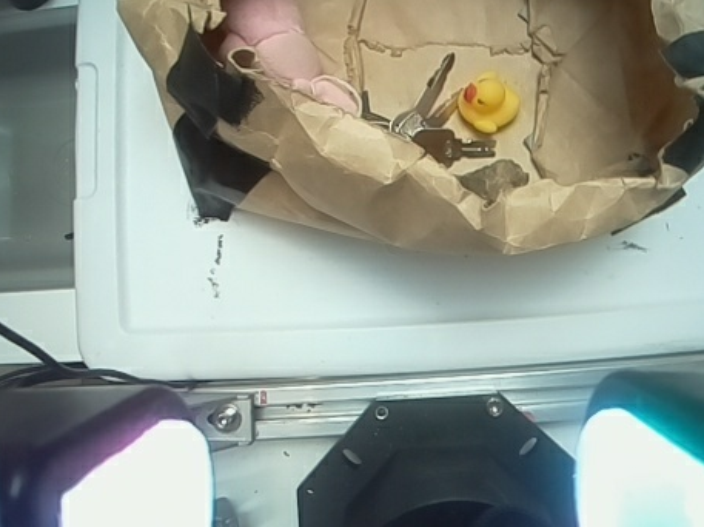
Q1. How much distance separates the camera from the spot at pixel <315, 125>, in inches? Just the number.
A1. 7.4

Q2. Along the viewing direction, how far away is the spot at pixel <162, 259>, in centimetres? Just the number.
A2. 29.6

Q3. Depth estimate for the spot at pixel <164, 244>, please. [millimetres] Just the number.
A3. 296

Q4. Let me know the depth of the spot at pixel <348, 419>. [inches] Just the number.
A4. 11.3

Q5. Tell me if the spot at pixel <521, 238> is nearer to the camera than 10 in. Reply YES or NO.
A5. YES

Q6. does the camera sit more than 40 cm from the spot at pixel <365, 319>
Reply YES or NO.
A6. NO

